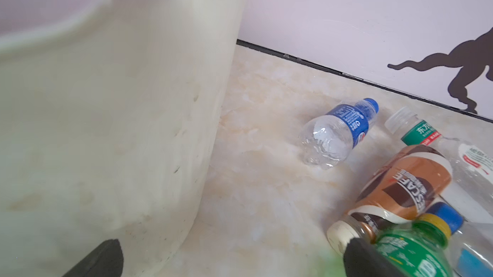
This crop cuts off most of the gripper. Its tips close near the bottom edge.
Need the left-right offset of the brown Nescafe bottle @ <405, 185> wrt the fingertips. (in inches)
right: 7.5 inches
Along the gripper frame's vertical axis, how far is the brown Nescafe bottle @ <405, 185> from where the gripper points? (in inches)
down: 3.4 inches
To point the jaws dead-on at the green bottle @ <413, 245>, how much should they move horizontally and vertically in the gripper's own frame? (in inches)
right: 6.5 inches and down: 4.1 inches
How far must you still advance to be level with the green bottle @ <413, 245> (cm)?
8.1 centimeters
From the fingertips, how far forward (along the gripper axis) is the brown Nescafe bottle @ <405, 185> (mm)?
136 millimeters
